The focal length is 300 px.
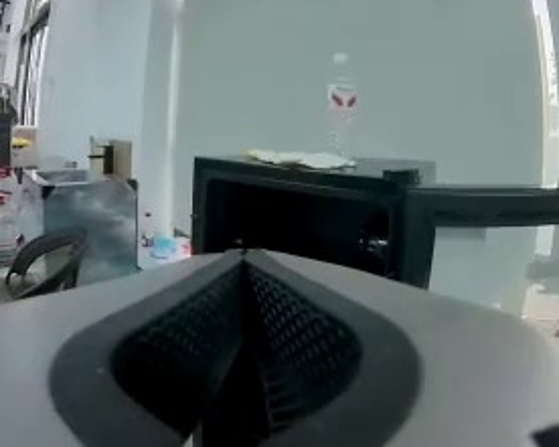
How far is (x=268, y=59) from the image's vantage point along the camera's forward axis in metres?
1.304

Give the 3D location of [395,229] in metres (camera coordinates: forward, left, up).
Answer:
(0.397, -0.148, -0.013)

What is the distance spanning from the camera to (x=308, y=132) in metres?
1.286

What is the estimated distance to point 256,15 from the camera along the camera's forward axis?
1276 millimetres

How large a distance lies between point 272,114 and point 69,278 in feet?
3.562

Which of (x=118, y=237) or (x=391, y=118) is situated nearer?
(x=391, y=118)

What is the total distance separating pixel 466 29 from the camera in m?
0.848

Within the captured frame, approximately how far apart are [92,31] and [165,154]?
139.3 centimetres

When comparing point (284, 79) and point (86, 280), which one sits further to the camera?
point (86, 280)

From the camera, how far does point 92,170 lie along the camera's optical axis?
174.7 cm

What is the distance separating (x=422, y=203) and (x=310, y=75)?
42.09 inches

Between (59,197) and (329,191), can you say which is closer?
(329,191)

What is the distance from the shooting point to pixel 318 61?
1.175 metres

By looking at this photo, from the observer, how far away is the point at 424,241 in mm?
357

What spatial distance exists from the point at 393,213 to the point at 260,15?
1.352 meters

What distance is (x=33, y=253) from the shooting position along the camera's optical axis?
123.7cm

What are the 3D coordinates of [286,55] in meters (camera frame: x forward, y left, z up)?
(1.249, -0.047, 0.760)
